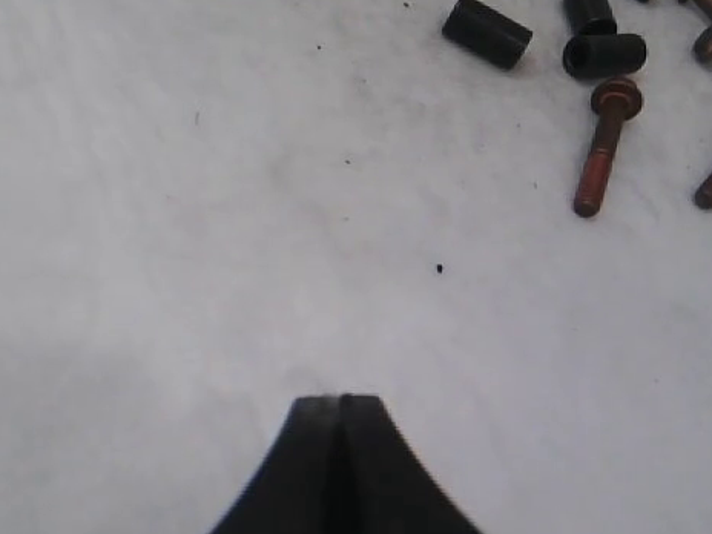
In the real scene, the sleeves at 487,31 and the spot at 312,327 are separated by 15.9 centimetres, point to point.
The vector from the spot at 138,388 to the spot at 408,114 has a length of 14.6 centimetres.
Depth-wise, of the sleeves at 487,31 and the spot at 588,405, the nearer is the spot at 588,405.
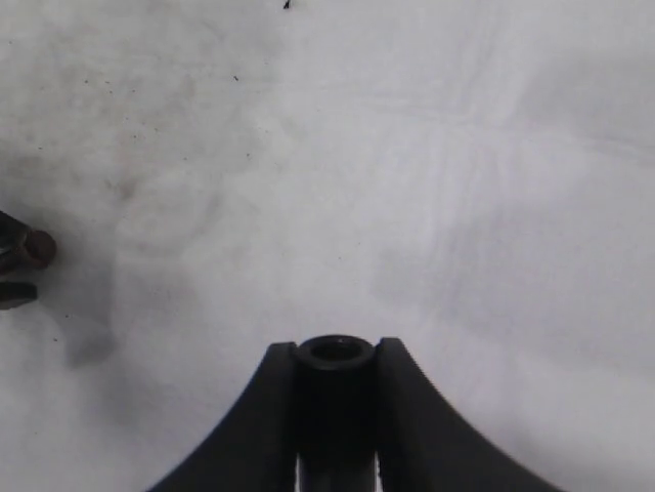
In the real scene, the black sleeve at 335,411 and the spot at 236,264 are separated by 14.3 centimetres, point to point.
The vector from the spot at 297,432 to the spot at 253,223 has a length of 14.2 centimetres.
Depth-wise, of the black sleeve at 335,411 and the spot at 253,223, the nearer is the black sleeve at 335,411.
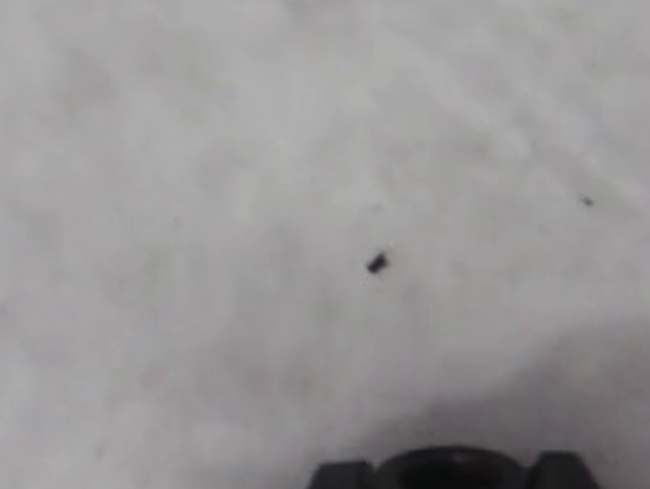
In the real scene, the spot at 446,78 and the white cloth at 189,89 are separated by 3.3 centimetres, point to point.
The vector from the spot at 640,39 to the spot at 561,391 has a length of 4.7 centimetres.
